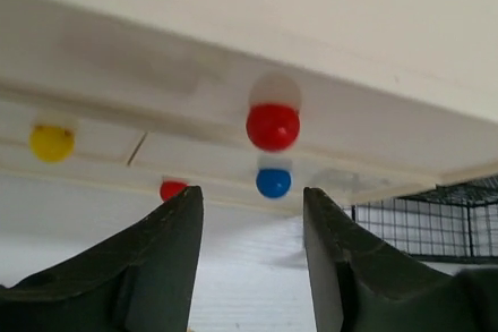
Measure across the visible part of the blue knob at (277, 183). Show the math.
Physical size ≈ 1.9 cm
Edge pixels: (256, 183), (291, 183)
Size in the image = 291 - 256 = 35 px
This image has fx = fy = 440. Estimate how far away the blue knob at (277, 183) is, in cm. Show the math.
Depth = focal length × physical size / size in the image = 440 × 1.9 / 35 = 23.9 cm
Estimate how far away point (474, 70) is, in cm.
14.8
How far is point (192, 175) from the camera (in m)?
0.260
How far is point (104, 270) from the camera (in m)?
0.080
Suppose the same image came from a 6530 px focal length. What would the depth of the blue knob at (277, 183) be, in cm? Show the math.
Depth = focal length × physical size / size in the image = 6530 × 1.9 / 35 = 354.5 cm
